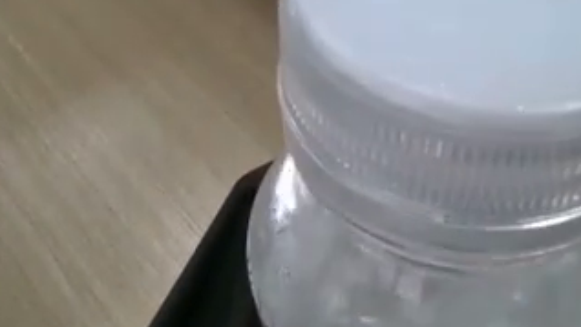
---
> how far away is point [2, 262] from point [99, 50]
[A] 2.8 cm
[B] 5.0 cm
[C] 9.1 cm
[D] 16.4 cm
D
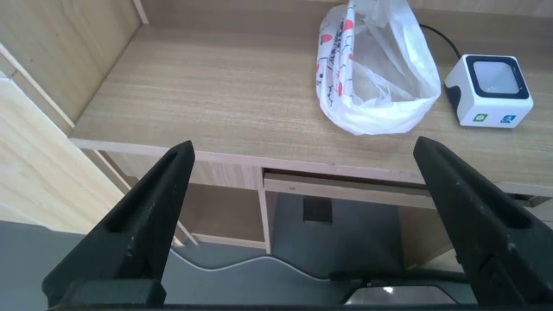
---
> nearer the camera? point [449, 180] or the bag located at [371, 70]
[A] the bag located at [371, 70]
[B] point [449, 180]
B
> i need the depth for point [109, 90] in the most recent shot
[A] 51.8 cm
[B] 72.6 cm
A
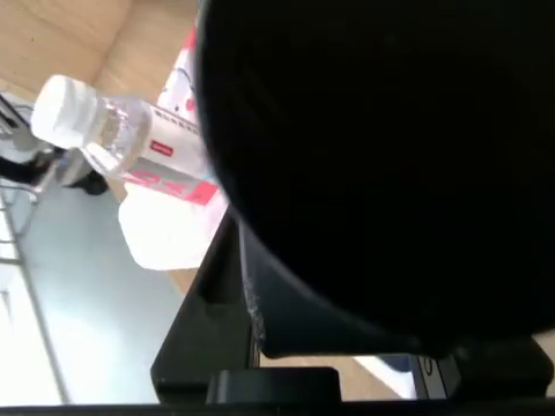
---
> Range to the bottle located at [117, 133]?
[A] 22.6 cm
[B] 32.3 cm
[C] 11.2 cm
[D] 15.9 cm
A
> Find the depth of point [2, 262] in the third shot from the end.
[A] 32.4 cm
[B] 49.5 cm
A
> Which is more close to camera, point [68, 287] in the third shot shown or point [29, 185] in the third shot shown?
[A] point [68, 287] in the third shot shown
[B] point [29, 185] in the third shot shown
A
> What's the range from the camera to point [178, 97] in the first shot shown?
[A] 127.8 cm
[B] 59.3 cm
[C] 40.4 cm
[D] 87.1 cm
C
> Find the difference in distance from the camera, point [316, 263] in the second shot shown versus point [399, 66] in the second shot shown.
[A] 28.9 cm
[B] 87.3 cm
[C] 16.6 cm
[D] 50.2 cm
D
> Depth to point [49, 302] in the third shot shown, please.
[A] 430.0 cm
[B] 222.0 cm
B
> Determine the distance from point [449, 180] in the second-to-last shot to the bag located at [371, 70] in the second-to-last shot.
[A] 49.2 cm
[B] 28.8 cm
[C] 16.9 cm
A
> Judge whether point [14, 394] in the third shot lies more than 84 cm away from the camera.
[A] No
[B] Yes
B
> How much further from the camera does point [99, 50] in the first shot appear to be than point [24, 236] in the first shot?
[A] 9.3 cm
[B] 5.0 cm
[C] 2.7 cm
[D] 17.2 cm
A
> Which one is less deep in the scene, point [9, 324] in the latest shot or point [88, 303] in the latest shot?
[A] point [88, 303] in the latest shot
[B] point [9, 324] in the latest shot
A
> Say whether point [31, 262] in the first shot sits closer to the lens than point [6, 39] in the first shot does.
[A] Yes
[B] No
A
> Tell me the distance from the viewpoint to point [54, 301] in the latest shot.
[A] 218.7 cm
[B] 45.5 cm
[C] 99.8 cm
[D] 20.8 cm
A
